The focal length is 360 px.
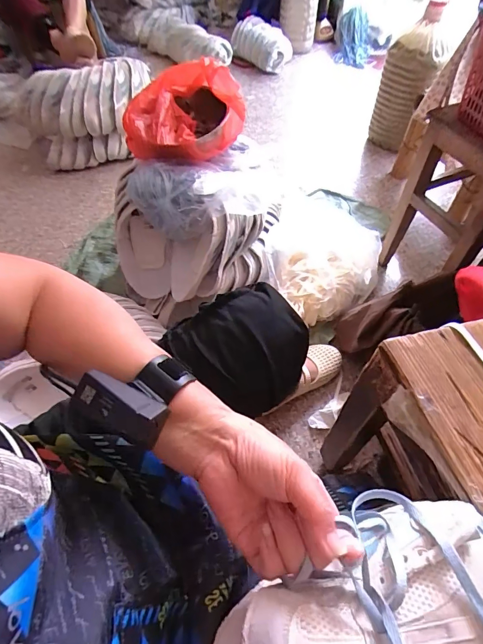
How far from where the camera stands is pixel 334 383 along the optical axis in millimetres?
841

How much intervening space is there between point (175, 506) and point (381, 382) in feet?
0.814

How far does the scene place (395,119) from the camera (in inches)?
53.99

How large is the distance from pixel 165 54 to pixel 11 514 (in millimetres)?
2049

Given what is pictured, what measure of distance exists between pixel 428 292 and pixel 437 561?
1.808 feet

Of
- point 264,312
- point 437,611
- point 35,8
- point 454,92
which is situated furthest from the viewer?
point 35,8

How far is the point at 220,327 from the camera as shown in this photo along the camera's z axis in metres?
0.376

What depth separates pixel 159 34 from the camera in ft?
5.007

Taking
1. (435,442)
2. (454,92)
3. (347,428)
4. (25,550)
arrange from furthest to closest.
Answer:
(454,92) → (347,428) → (435,442) → (25,550)

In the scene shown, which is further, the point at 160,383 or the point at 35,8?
the point at 35,8

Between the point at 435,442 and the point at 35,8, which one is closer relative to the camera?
the point at 435,442

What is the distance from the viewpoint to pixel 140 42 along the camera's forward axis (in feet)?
5.363

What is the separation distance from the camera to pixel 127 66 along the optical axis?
1.105m

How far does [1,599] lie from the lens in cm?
16.6

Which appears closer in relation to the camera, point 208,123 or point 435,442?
point 435,442

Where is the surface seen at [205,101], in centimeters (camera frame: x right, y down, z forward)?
(-8.1, -50.1, 82.6)

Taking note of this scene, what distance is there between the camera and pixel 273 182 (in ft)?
3.288

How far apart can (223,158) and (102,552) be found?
78.6cm

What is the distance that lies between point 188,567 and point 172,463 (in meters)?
0.106

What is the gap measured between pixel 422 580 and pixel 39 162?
1.525 metres

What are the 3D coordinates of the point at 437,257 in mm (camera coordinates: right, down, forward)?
(567, -186, 1049)

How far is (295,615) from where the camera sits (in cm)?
24.0

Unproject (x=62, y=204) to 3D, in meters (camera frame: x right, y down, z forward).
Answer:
(-0.580, -0.378, 1.172)
